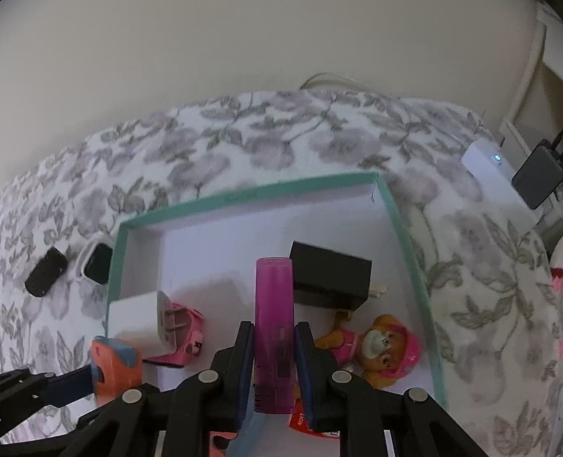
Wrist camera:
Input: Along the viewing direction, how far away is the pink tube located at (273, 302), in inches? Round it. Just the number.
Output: 5
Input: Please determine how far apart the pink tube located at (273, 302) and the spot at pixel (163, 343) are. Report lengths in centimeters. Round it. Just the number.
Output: 8
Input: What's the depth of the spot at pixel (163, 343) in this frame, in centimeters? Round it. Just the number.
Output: 13
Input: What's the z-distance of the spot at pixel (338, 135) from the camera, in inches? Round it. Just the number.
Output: 10
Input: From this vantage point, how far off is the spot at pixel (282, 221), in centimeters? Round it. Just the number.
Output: 21
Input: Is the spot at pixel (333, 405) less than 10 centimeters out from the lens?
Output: Yep.
